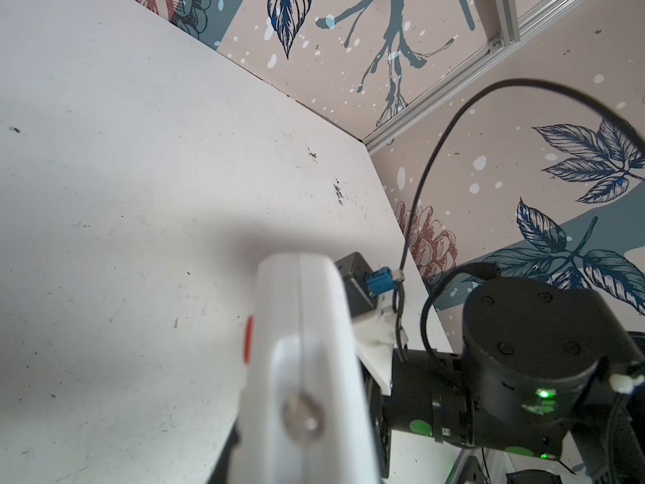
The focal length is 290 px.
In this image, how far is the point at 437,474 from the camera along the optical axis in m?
0.479

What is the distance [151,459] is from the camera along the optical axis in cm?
20.1

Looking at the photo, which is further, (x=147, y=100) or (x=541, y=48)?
(x=541, y=48)

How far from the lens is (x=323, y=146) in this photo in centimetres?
66.2

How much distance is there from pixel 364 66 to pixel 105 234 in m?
0.661

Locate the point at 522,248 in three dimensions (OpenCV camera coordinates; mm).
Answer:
(454, 12, 732)

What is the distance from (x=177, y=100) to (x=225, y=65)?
17.0 centimetres

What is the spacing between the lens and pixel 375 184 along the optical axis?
829mm

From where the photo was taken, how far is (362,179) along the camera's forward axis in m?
0.770

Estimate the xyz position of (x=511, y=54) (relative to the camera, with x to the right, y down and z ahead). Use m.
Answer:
(0.459, -0.432, 0.758)

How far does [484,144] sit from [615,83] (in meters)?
0.237

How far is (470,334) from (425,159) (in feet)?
2.557

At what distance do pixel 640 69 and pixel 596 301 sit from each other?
2.444ft

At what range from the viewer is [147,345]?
0.736ft

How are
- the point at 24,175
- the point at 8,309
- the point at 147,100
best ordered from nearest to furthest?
the point at 8,309
the point at 24,175
the point at 147,100

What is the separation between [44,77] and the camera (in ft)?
0.772

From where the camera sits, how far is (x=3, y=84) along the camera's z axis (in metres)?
0.208

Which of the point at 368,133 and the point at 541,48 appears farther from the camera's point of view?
the point at 368,133

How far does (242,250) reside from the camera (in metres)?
0.346

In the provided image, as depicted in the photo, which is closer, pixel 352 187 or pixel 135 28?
pixel 135 28

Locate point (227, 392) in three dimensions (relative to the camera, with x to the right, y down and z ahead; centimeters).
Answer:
(-8.7, 12.6, 26.3)

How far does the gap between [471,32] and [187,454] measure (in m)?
0.910

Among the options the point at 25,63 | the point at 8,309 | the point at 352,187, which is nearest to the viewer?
the point at 8,309
